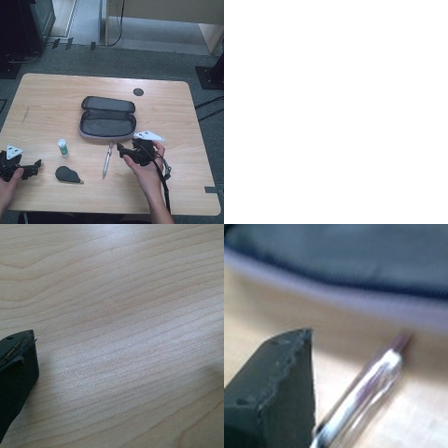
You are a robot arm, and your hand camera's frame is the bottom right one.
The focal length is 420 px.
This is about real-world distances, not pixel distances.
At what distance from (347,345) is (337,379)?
1.8 centimetres

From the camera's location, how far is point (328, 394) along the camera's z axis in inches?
7.81

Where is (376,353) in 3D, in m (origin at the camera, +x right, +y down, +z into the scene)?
(0.020, 0.008, 0.201)

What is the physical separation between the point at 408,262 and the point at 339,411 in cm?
8.4

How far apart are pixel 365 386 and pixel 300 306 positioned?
0.064 m

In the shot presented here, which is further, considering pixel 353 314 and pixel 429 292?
pixel 353 314

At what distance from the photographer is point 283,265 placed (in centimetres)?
20.7

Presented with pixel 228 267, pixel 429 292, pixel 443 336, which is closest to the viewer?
pixel 429 292

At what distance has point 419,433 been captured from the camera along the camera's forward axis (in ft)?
0.569

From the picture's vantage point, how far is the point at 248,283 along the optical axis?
10.12 inches

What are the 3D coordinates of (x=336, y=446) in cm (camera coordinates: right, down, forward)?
(0.1, 4.7, 18.3)

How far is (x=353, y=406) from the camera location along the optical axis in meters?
0.190

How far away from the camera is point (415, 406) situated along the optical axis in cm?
18.0

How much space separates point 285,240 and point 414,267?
0.079 m

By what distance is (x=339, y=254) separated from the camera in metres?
0.229

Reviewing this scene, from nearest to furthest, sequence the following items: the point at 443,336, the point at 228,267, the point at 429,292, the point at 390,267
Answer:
the point at 429,292 → the point at 443,336 → the point at 390,267 → the point at 228,267

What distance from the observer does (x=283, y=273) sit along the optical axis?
0.204m

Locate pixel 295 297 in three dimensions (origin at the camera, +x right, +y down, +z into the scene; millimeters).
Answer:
(-22, -21, 238)

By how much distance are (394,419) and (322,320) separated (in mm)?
69

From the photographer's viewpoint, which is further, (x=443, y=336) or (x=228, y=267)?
(x=228, y=267)

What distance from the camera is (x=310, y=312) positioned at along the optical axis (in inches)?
9.01
